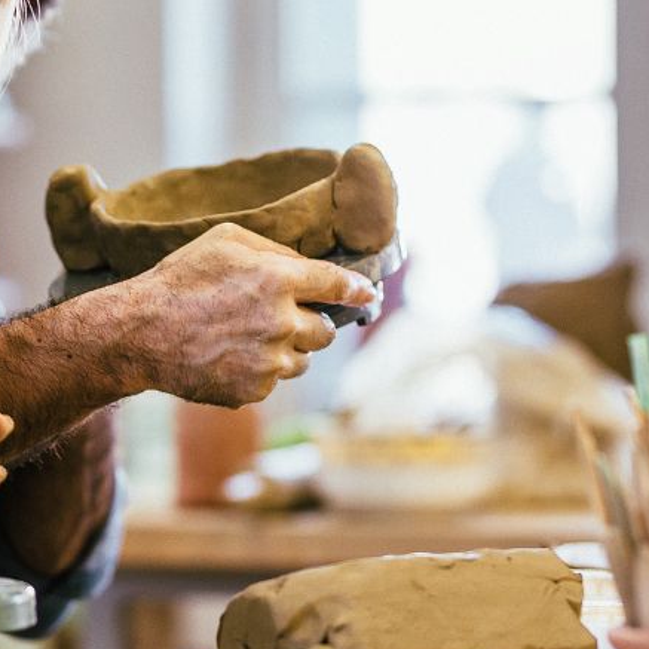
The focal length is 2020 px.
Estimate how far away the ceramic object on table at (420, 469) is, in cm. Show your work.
Edge pixels: (319, 468), (500, 475)
Physical size ≈ 30.8 cm
Size in pixels = √((500 − 319)² + (475 − 468)²) = 181 px
Distance from the camera = focal length × physical size ÷ size in pixels = 2020 × 30.8 ÷ 181 = 343.7 cm
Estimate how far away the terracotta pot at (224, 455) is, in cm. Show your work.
Edge pixels: (216, 406), (216, 506)
Physical size ≈ 17.5 cm
Size in pixels = 506 − 406 = 100 px
Distance from the camera = focal length × physical size ÷ size in pixels = 2020 × 17.5 ÷ 100 = 353.5 cm
